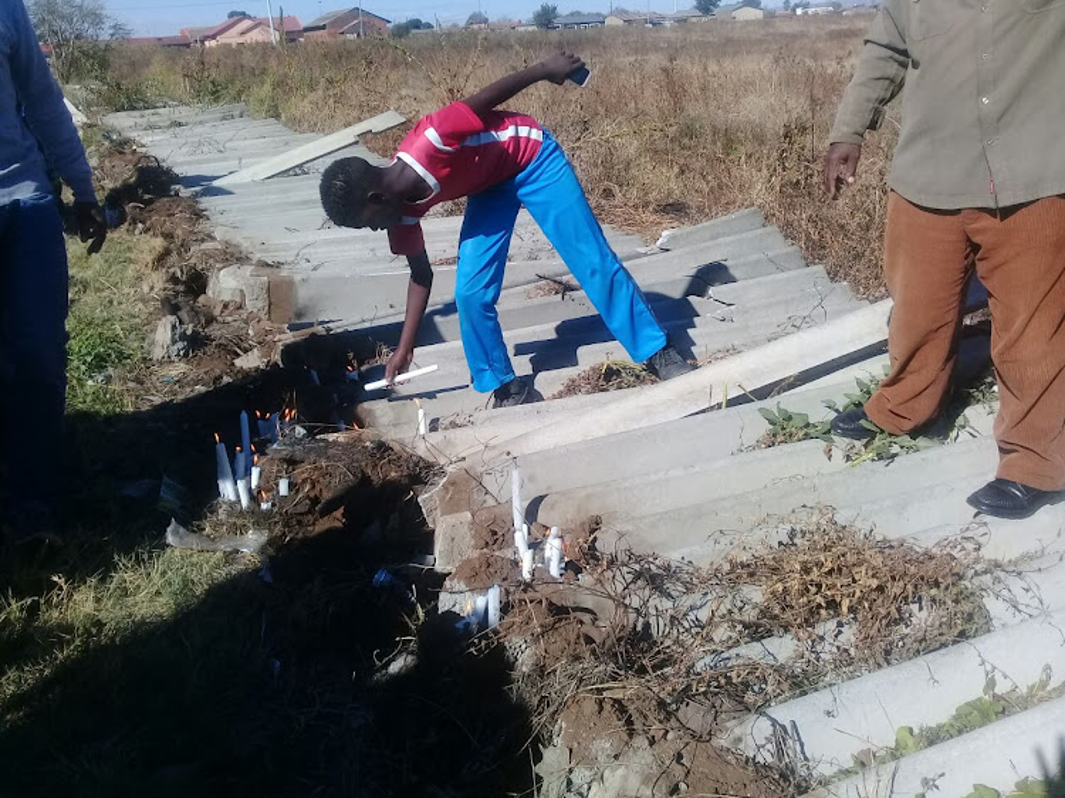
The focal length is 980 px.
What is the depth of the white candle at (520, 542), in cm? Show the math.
Opposite edges: (521, 524), (522, 561)
True size ≈ 11.2 cm
Size in the image = √((522 - 521)² + (561 - 524)²) = 37 px
Depth = focal length × true size / size in the image = 980 × 11.2 / 37 = 296.6 cm
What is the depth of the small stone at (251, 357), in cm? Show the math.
Opposite edges: (234, 365), (261, 352)
True size ≈ 16.4 cm
Size in the image = √((261 - 234)² + (365 - 352)²) = 30 px
Depth = focal length × true size / size in the image = 980 × 16.4 / 30 = 535.7 cm
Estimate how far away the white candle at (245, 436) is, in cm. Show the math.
Opposite edges: (243, 410), (247, 456)
True size ≈ 19.7 cm
Size in the image = √((247 - 243)² + (456 - 410)²) = 46 px
Depth = focal length × true size / size in the image = 980 × 19.7 / 46 = 419.7 cm
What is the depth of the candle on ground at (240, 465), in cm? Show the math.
Opposite edges: (236, 446), (241, 479)
True size ≈ 13.9 cm
Size in the image = √((241 - 236)² + (479 - 446)²) = 33 px
Depth = focal length × true size / size in the image = 980 × 13.9 / 33 = 412.8 cm
